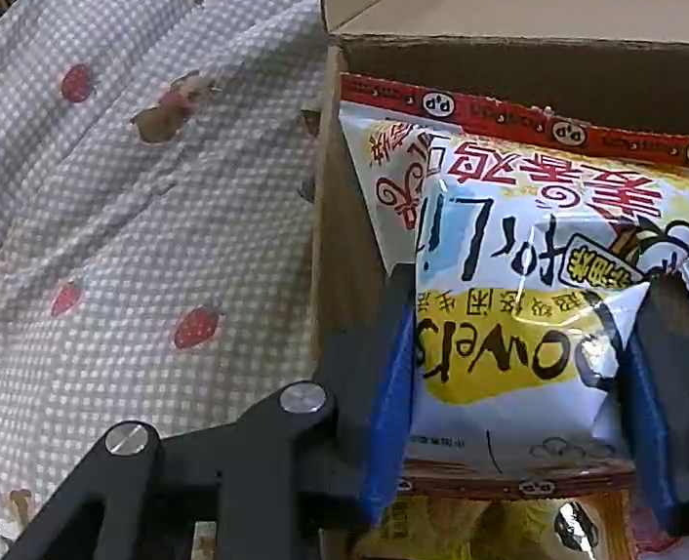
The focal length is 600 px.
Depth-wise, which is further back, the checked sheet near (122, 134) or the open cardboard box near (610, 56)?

checked sheet

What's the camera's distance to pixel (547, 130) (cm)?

12.1

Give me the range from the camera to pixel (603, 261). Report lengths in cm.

9.7

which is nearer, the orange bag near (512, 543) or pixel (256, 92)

orange bag near (512, 543)

